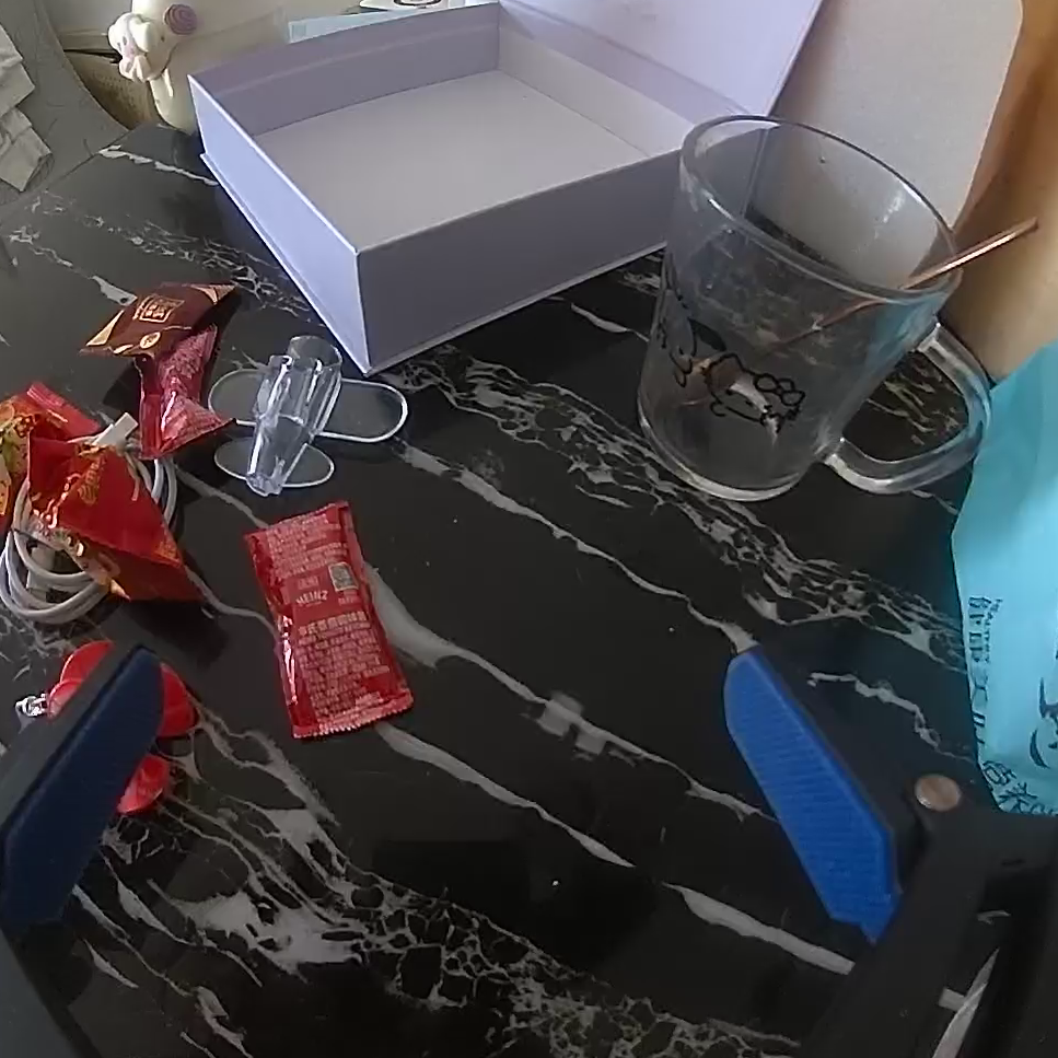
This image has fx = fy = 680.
If the robot pushed the Heinz ketchup sachet seen at (329, 635) sideways toward the brown packet seen at (160, 323), would it push to the left or right, as seen by the camera?
Answer:
left
With pixel x growing to the right, is the x of the brown packet seen at (160, 323) minus the x of the Heinz ketchup sachet seen at (329, 635) positive or negative?
Answer:
negative
